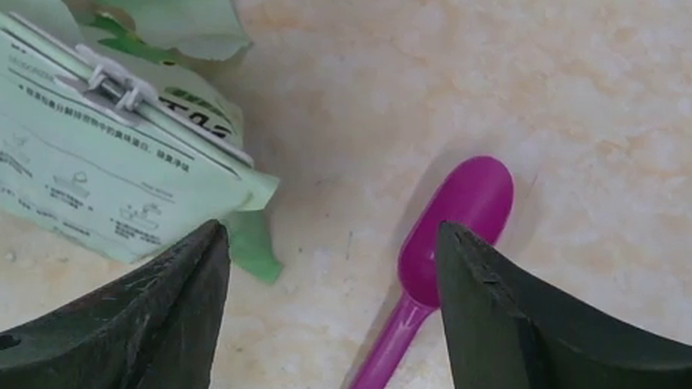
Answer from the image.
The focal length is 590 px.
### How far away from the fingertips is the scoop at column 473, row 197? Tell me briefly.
It's 30.0 cm.

